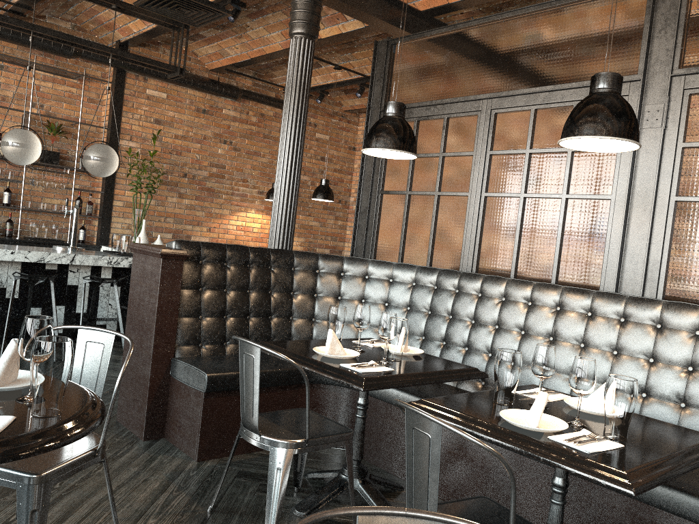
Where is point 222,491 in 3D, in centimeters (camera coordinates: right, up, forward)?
(-64, -115, 304)

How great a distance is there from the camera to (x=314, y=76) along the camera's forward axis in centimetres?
856

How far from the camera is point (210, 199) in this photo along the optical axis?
345 inches

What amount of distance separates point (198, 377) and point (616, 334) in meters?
2.26

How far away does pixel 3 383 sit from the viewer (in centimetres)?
187

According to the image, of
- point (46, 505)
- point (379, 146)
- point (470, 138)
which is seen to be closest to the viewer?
point (46, 505)

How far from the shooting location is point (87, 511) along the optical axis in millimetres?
2681

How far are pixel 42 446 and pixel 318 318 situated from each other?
2869mm

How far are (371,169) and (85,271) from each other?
305 cm

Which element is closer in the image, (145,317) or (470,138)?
(145,317)

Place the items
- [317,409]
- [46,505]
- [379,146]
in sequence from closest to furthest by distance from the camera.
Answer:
[46,505] < [379,146] < [317,409]

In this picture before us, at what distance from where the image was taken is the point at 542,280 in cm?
400

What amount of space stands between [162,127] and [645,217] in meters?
6.49

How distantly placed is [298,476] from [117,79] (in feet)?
20.8

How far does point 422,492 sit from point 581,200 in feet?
8.63

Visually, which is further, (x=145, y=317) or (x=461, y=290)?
(x=461, y=290)

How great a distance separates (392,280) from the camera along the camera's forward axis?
4303 mm

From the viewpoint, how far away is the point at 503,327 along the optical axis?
143 inches

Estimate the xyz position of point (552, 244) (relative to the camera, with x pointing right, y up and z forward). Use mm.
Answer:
(1329, 114, 3961)

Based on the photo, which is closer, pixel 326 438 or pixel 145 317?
pixel 326 438

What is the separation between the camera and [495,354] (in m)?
3.61

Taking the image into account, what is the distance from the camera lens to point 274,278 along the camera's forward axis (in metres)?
4.21

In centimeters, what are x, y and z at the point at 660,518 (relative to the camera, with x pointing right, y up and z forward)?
(124, -103, 242)
